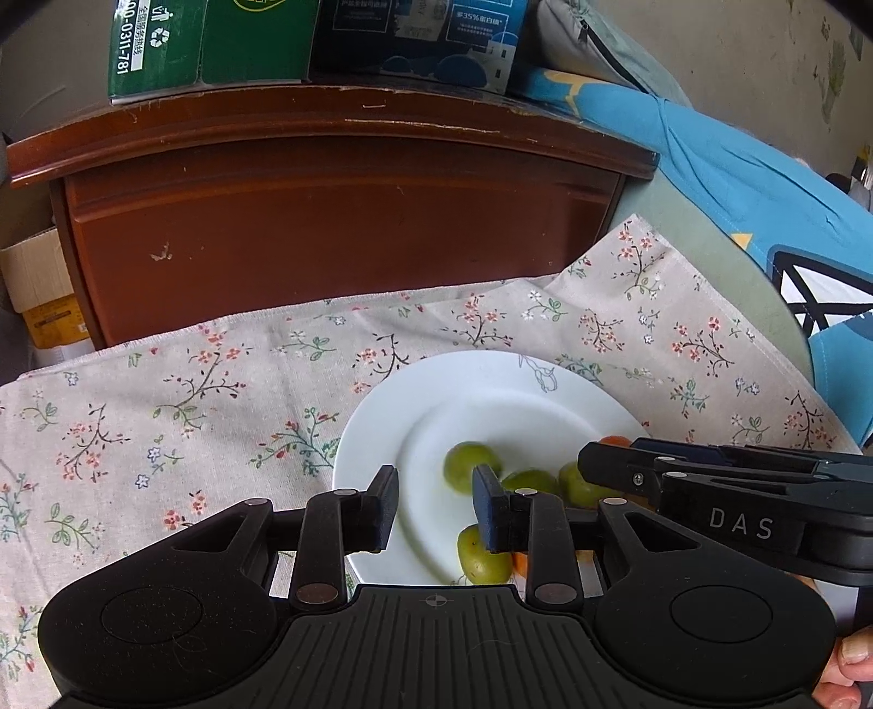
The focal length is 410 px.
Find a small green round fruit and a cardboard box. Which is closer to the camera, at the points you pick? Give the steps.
Small green round fruit: pixel (538, 476), depth ≈ 19.3 cm
Cardboard box: pixel (462, 42), depth ≈ 34.4 cm
Comparison: 19.3 < 34.4
Answer: small green round fruit
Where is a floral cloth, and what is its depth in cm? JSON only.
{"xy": [131, 442], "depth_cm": 18.6}
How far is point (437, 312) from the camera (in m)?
0.32
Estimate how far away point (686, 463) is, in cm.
12.8
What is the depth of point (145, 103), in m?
0.13
